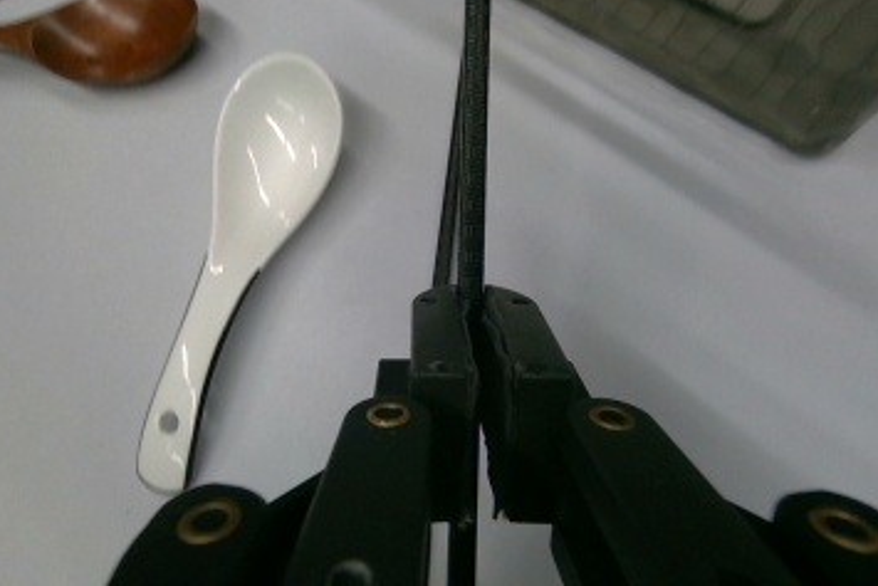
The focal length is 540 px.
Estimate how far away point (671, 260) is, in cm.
15.3
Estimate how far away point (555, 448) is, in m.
0.07
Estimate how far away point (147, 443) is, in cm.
15.2
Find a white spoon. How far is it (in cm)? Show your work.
Position in the image: (278, 137)
Edge pixels: (161, 489), (305, 58)
Size in pixels = sqrt((305 - 161)^2 + (489 - 58)^2) = 454 px
Physical size: about 13.4 cm
Depth = focal length * physical size / size in pixels = 540 * 13.4 / 454 = 15.9 cm
